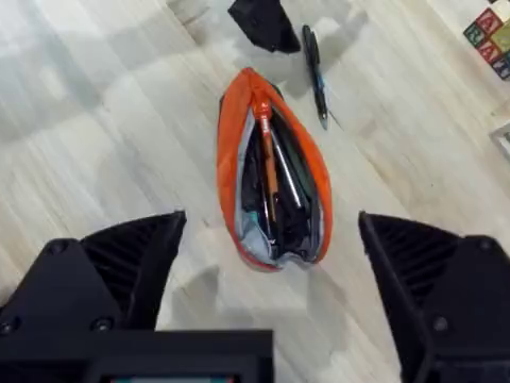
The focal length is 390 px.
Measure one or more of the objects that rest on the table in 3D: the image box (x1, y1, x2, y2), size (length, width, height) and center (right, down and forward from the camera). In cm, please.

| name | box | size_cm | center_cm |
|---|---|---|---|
| orange pencil case | [217, 68, 333, 271] | [20.4, 10.5, 9.8] | [1.1, -2.0, 42.5] |

